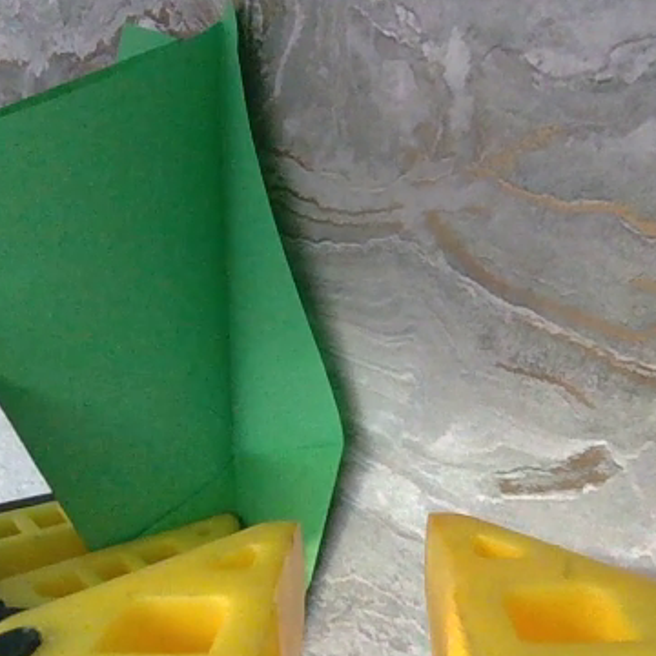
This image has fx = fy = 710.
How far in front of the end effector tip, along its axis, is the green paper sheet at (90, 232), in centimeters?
6.9
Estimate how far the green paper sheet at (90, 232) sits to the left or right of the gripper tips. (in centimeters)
5.6 left
